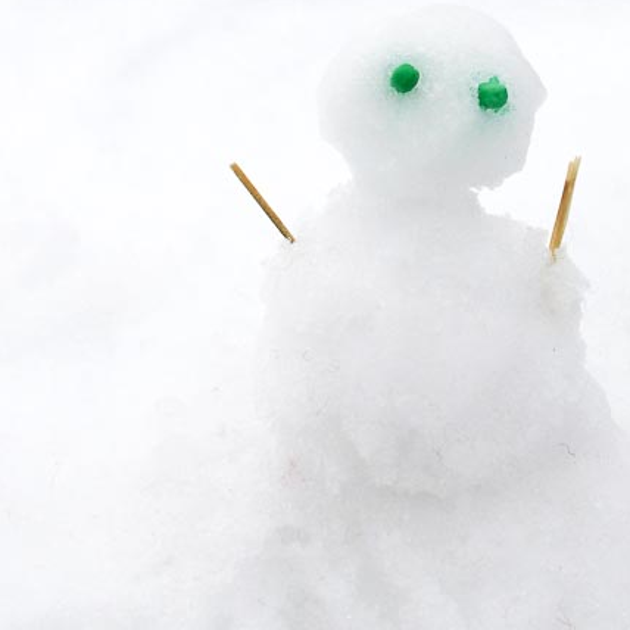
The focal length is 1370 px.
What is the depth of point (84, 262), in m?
0.421
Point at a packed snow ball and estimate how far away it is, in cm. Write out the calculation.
Position in the image: (432, 103)
Opposite edges: (320, 115), (543, 91)
Size in pixels = sqrt((543 - 320)^2 + (115 - 91)^2) = 224 px
True size: about 4.9 cm
Distance = focal length * true size / size in pixels = 1370 * 4.9 / 224 = 30.0 cm
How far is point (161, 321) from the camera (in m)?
0.408
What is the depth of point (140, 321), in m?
0.409
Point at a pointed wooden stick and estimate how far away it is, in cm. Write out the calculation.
Position in the image: (564, 206)
Opposite edges: (552, 258), (576, 158)
Size in pixels = sqrt((576 - 552)^2 + (258 - 158)^2) = 103 px
True size: about 2.4 cm
Distance = focal length * true size / size in pixels = 1370 * 2.4 / 103 = 31.9 cm
